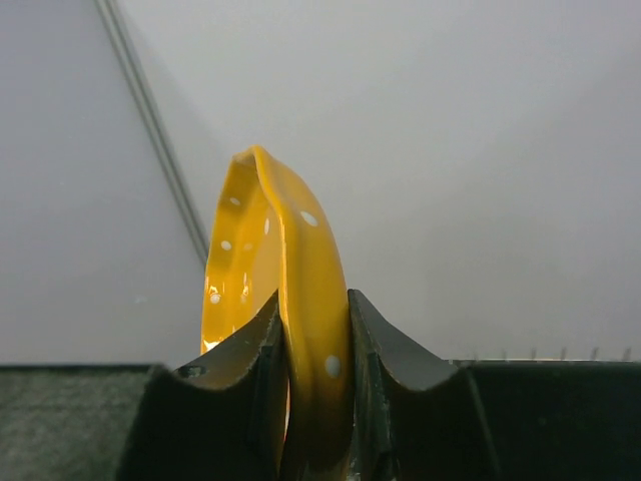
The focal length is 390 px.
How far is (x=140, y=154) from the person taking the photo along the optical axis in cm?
86.2

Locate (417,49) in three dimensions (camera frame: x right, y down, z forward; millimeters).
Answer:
(104, -218, 436)

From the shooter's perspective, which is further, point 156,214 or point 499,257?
point 156,214

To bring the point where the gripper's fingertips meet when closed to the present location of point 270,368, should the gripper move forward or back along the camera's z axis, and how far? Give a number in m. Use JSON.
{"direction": "back", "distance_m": 0.063}

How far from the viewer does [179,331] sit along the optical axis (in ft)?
3.31

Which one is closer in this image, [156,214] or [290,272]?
[290,272]

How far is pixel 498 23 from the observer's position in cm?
37.6

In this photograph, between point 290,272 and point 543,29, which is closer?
point 290,272

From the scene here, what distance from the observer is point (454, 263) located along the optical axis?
53.8cm

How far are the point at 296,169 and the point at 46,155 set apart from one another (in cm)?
48.9

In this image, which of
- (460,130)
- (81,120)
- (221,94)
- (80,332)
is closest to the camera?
(460,130)

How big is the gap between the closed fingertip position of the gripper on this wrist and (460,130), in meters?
0.37

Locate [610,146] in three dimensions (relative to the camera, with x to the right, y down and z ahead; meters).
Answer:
(0.268, -0.092, 0.364)

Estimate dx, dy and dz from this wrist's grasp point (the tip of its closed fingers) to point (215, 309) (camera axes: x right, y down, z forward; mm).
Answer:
(-71, 24, 113)

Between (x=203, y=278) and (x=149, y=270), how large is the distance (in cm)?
15.5

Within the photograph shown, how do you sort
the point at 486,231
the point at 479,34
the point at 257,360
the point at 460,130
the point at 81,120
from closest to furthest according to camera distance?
the point at 257,360 → the point at 479,34 → the point at 460,130 → the point at 486,231 → the point at 81,120

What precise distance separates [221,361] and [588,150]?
422 mm

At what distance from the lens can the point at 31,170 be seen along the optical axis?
0.72 metres

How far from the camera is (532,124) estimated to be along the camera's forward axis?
397 millimetres

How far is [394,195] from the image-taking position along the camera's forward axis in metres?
0.55

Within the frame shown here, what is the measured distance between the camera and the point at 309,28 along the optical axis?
1.684 ft

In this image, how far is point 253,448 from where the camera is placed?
68 millimetres

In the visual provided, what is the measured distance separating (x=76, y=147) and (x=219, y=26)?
39.2 centimetres

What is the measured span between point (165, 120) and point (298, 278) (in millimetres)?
857

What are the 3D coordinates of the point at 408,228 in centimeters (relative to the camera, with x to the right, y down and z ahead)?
(11.9, -2.3, 56.1)

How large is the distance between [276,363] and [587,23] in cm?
40.3

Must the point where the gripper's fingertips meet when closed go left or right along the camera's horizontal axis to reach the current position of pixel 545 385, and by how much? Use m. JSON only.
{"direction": "right", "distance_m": 0.020}
